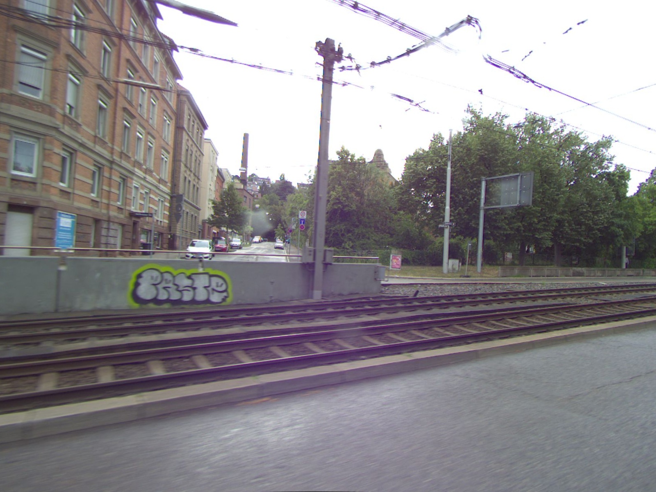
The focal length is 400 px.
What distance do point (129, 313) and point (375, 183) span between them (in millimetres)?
32029

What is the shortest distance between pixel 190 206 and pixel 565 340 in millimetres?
45678

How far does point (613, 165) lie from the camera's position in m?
45.4

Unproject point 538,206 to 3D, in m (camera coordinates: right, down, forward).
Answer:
(19.32, -3.52, 37.53)

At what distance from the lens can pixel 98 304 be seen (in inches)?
390

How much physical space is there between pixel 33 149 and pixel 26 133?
2.17ft

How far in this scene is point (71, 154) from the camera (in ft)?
66.9

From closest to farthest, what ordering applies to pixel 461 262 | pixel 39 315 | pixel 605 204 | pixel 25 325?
pixel 25 325 < pixel 39 315 < pixel 461 262 < pixel 605 204

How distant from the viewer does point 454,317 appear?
965cm

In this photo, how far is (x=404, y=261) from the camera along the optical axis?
35207 mm

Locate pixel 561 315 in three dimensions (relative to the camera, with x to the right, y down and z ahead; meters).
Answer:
(6.18, 1.78, 10.83)

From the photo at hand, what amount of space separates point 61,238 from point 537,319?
68.1 ft

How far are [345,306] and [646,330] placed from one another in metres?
6.26

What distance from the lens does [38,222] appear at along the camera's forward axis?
1772cm

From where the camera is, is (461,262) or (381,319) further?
(461,262)

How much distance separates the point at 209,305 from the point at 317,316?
11.3 feet

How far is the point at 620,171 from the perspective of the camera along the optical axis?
135 ft

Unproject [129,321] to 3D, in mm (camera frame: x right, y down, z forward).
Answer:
(-4299, 1580, 8635)

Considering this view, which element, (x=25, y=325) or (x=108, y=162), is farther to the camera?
(x=108, y=162)

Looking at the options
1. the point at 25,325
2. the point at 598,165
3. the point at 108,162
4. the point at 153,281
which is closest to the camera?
the point at 25,325

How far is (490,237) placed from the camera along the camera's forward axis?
115 ft

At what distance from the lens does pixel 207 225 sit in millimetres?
59781

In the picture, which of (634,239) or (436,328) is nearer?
(436,328)
